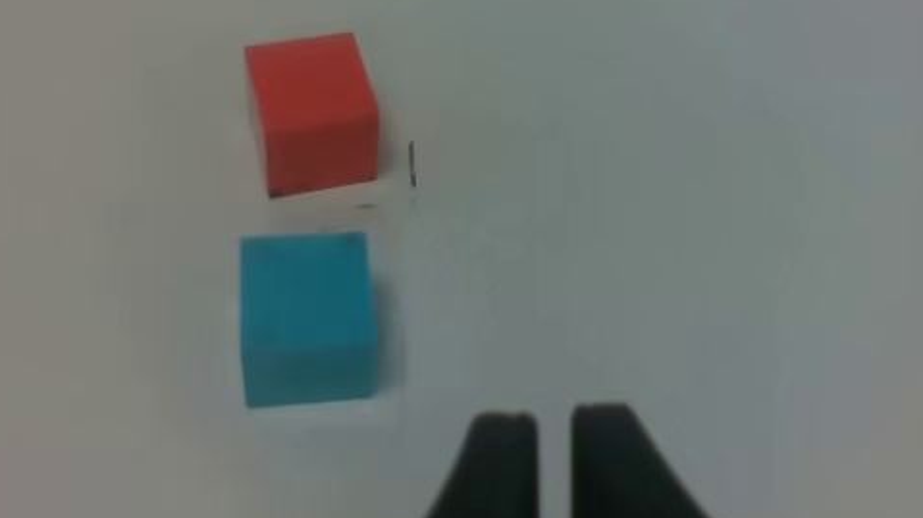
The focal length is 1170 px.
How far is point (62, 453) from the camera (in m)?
0.358
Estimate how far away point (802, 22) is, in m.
0.522
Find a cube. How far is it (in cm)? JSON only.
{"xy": [305, 287], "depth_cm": 36.3}
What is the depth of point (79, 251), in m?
0.402
